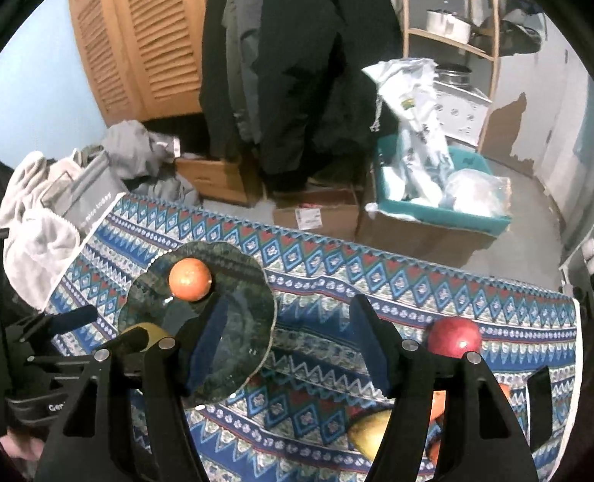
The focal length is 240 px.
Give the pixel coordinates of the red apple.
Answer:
[454, 337]

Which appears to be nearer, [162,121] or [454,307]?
[454,307]

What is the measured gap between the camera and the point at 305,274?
333mm

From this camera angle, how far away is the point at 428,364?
0.060m

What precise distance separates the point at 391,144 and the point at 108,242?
0.728 m

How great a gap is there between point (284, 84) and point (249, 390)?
516 millimetres

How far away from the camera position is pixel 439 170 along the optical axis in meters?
0.442

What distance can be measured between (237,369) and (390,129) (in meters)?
0.636

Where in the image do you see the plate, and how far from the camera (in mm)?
[237,336], 291 mm

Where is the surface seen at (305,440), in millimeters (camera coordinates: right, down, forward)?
(12, 219, 189)

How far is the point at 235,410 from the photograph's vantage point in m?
0.225

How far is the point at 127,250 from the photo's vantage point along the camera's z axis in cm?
39.1

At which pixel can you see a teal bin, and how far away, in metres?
[443,194], 0.468 metres

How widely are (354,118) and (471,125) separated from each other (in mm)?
390

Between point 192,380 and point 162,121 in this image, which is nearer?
point 192,380

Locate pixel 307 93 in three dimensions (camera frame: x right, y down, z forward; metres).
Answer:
(0.026, -0.317, 0.435)

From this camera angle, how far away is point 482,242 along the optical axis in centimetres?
45.6

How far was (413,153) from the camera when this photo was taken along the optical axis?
1.490ft

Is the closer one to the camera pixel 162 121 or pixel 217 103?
pixel 217 103

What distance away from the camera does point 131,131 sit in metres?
0.615
